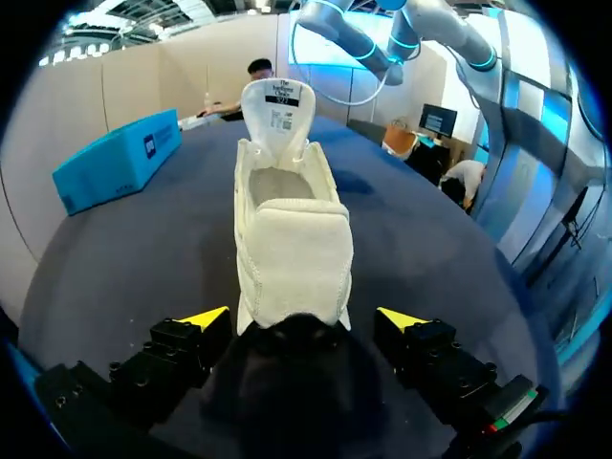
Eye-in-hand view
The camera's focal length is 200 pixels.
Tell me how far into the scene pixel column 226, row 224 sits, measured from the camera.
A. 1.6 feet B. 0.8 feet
B. 0.8 feet
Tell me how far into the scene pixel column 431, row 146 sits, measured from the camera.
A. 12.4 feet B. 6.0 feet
B. 6.0 feet
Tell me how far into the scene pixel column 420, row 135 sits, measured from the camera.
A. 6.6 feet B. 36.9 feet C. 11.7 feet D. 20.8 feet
A. 6.6 feet
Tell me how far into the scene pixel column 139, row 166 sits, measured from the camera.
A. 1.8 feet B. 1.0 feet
B. 1.0 feet
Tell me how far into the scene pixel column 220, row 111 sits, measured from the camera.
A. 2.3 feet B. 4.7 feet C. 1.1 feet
B. 4.7 feet
